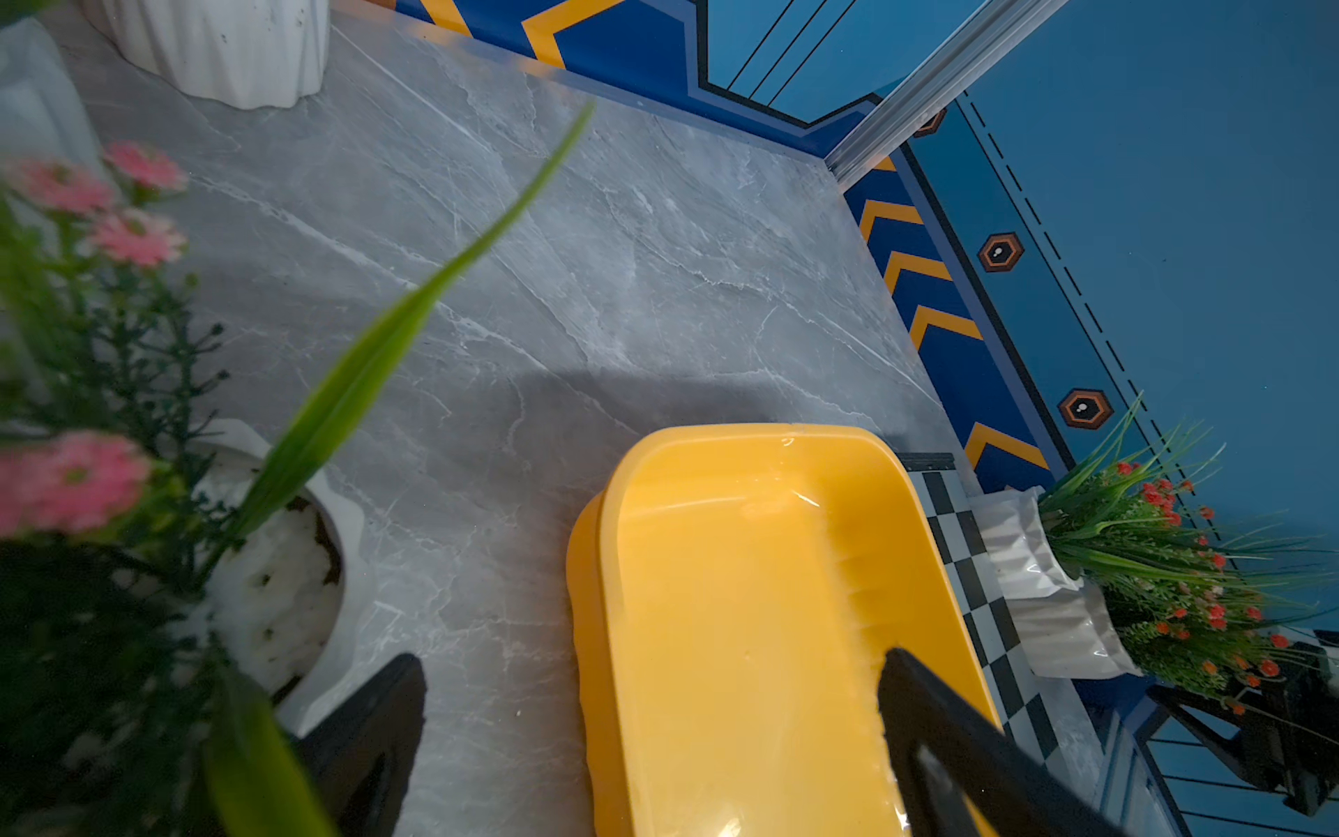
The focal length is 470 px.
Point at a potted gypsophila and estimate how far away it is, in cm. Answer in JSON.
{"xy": [1151, 602], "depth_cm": 37.9}
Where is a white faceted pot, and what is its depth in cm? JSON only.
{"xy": [239, 54], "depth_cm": 20.6}
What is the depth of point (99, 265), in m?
0.074
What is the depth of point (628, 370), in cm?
31.1
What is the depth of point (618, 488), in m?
0.188
